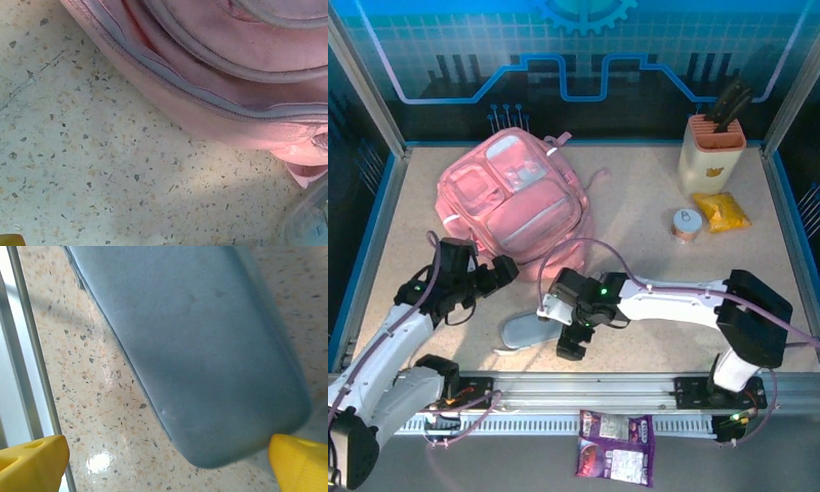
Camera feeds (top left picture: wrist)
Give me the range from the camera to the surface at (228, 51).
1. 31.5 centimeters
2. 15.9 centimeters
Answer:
2
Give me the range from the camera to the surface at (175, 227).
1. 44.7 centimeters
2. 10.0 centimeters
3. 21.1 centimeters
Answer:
3
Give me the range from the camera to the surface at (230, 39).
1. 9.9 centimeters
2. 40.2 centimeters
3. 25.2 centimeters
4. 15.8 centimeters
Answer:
4
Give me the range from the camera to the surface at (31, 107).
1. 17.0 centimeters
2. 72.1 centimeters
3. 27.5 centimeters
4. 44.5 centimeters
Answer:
1
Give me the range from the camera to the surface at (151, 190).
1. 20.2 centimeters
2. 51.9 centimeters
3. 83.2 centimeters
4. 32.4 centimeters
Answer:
1
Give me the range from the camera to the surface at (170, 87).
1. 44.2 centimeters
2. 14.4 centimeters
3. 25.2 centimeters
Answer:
2
